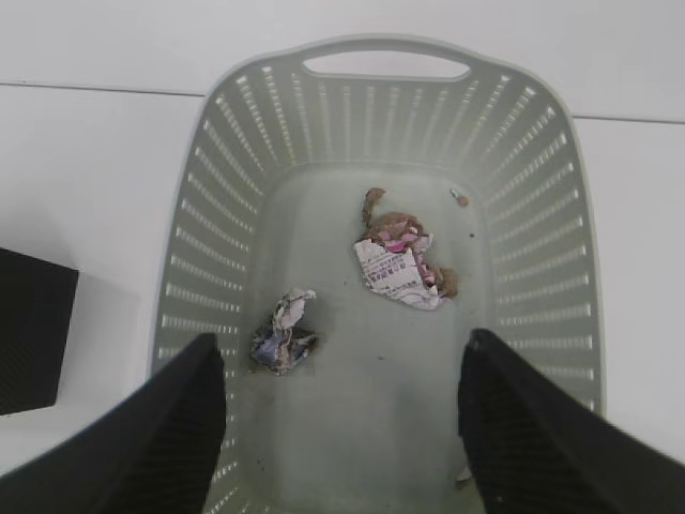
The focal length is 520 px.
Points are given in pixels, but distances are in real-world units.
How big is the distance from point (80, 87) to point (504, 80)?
24.3 cm

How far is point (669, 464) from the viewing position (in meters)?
0.07

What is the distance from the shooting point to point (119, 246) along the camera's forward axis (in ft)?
0.95

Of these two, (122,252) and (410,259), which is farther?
(122,252)

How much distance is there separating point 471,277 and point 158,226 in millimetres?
173

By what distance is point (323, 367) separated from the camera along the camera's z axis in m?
0.27

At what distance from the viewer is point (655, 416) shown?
0.873 feet

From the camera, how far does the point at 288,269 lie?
0.28 meters

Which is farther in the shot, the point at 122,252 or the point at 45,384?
the point at 122,252

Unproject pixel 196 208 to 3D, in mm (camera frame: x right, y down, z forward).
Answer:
(-61, -12, 217)

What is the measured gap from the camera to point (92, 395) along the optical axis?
0.27 metres

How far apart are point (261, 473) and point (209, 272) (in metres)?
0.10

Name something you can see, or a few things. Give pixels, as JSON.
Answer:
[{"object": "sage-green basket", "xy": [384, 53]}]

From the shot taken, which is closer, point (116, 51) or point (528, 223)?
point (528, 223)

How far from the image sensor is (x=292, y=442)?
0.26 metres

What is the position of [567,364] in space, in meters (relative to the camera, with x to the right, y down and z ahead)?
(0.087, 0.050, 0.207)

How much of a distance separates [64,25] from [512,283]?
0.984 ft

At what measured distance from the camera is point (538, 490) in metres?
0.08
